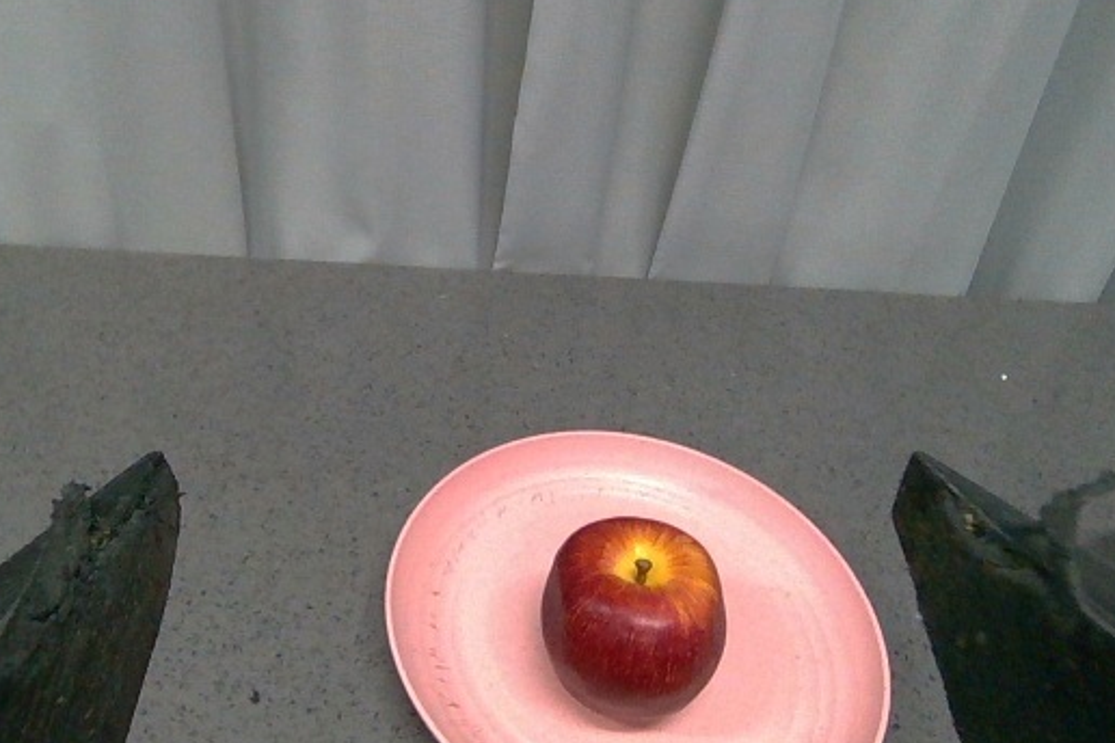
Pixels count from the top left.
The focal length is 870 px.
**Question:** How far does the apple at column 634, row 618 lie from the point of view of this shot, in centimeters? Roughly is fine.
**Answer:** Around 34cm

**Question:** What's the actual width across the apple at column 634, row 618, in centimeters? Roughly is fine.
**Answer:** Around 7cm

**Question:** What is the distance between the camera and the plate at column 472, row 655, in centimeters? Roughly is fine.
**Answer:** Around 40cm

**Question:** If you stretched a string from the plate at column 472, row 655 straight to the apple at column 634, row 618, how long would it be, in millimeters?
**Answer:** Around 94mm

